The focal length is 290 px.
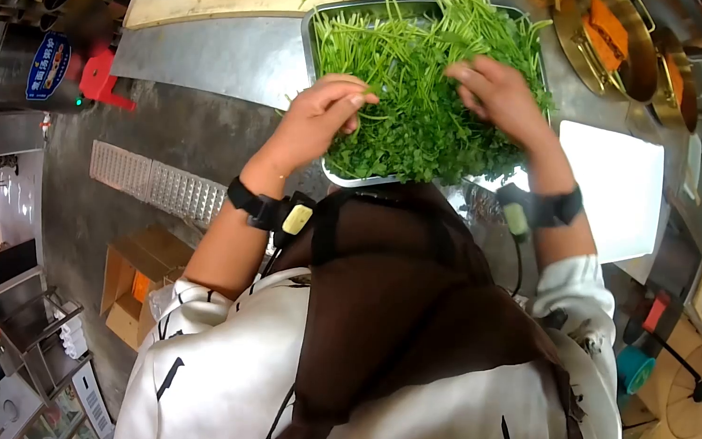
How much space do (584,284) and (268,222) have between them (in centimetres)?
36.5

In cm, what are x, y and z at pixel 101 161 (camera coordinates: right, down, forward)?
(-155.6, -38.8, 129.4)

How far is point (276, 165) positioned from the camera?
282 millimetres

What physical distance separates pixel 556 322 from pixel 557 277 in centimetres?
5.1

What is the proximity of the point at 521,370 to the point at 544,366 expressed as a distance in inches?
0.80

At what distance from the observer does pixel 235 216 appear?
0.949 feet

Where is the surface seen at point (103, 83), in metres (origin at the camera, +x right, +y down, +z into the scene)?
(-1.186, -0.683, 0.901)

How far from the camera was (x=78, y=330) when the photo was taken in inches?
58.86

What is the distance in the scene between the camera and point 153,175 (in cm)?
129.4

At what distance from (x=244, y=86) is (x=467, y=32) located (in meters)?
0.377

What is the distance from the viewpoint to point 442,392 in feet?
0.440

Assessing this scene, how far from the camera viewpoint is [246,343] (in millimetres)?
146

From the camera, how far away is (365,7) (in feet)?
1.272

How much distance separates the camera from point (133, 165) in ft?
4.173

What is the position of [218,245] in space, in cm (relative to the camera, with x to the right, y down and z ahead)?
(-13.9, 2.6, 28.4)

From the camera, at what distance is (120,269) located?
3.474 ft
